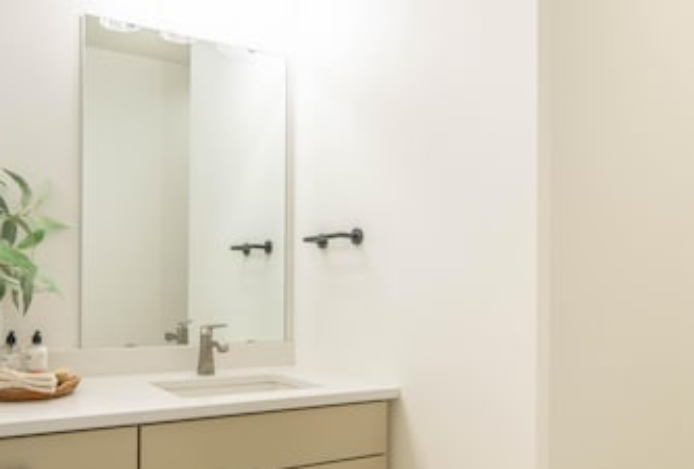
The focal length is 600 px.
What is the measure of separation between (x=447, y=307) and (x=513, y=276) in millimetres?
231

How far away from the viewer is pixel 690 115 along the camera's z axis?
1.88m

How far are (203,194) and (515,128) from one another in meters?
1.14

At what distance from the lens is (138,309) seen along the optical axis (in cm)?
196

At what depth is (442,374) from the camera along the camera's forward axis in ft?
5.49

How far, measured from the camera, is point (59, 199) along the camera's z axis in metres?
1.83

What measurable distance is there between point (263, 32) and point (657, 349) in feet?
5.61

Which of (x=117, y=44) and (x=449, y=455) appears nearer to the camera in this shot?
(x=449, y=455)

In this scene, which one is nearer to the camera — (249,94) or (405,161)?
(405,161)

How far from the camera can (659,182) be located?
176 cm

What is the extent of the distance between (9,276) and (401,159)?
3.91 ft

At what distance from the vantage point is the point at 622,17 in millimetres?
1714

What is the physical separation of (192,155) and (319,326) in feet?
2.56

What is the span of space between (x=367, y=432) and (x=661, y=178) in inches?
41.2

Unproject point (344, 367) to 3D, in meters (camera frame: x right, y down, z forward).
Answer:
(-0.02, 0.46, 2.04)

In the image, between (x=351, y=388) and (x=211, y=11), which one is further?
(x=211, y=11)

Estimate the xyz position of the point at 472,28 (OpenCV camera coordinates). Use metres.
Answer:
(0.31, -0.53, 1.68)

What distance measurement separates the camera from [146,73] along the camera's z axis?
2062 mm

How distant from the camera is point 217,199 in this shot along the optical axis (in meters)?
2.24

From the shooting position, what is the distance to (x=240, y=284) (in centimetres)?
224

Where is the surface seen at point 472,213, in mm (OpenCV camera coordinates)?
(309, -47, 1636)
